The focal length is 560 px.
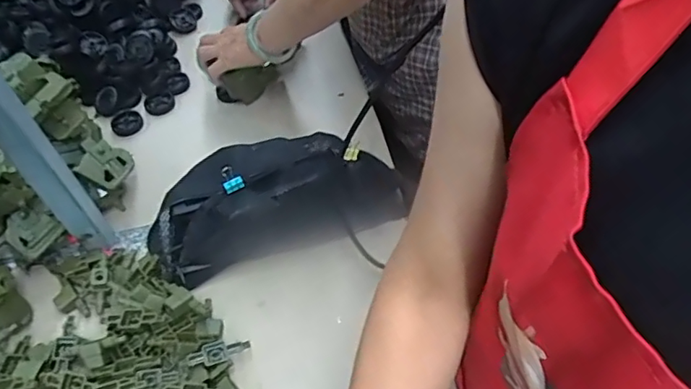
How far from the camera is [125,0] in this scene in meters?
0.900

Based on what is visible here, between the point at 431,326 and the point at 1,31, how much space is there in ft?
2.747

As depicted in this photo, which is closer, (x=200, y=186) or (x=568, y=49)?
(x=568, y=49)

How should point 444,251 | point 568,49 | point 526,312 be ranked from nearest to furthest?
1. point 568,49
2. point 526,312
3. point 444,251

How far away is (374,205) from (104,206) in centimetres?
33.4

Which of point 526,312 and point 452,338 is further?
point 452,338

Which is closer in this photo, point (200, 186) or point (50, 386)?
point (50, 386)

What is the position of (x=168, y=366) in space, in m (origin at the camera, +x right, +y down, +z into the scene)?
(-0.172, 0.168, 0.543)

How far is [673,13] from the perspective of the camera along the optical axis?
6.64 inches

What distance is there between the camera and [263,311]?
2.027 feet

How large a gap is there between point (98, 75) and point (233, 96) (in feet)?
0.725

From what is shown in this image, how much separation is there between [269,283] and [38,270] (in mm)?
279

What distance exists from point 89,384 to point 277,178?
0.271 meters

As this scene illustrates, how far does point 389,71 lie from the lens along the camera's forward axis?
81.0 cm

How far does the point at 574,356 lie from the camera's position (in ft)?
0.624

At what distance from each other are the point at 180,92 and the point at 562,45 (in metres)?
0.726

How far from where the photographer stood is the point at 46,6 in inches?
34.19

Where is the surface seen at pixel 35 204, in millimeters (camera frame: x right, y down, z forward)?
(-345, 11, 620)

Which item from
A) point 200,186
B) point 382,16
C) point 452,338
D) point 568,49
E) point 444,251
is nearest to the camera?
point 568,49

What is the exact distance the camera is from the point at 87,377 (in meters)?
0.531

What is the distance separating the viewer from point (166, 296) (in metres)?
0.574

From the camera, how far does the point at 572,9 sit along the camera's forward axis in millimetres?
198

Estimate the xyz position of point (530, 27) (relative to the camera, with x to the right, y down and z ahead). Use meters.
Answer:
(0.072, -0.065, 0.215)
